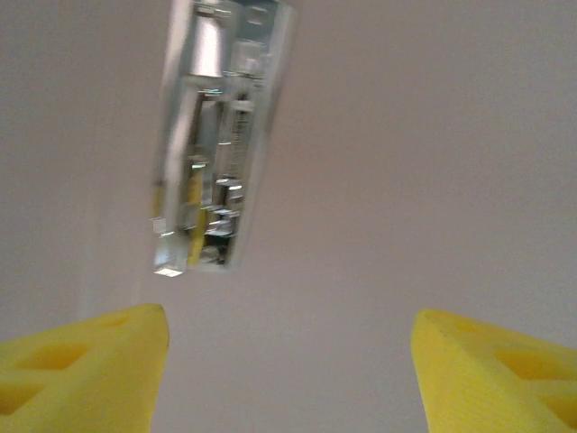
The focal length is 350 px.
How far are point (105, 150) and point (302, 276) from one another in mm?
91

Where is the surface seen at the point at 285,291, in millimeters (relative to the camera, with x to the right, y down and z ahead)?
(-1, 33, 152)

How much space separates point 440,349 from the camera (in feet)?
0.260

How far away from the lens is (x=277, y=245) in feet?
0.478

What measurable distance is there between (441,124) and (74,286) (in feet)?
0.524

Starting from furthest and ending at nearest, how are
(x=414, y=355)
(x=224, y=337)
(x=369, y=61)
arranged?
(x=224, y=337) > (x=369, y=61) > (x=414, y=355)

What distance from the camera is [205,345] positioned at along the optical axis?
15.3cm

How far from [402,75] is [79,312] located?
158 millimetres

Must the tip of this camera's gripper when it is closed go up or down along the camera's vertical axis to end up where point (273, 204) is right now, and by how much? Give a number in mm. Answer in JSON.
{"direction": "up", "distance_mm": 34}

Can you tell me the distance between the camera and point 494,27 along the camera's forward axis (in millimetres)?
136

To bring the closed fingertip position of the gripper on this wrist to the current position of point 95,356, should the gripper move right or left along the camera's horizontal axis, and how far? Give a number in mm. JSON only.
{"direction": "left", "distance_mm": 37}

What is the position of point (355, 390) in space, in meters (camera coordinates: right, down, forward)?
(0.034, 0.087, 0.173)

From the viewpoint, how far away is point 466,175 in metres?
0.151

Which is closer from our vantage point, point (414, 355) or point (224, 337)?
point (414, 355)

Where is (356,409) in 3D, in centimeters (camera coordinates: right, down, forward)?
(3.5, 9.8, 17.8)

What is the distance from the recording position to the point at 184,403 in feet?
0.524

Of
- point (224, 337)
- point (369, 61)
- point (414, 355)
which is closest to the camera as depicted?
point (414, 355)

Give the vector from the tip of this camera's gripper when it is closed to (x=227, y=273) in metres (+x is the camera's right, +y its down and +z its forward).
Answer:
(-0.026, -0.005, 0.050)

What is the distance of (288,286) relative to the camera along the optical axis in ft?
0.498

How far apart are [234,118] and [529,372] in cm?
11.2

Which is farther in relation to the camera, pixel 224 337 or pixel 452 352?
pixel 224 337

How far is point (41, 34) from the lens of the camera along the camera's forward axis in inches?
4.45

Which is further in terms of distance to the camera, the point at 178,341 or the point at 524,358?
the point at 178,341

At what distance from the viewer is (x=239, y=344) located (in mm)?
156

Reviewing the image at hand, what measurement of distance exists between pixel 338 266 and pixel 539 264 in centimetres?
10.3

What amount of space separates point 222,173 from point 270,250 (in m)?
0.037

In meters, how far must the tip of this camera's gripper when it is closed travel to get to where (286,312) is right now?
0.061
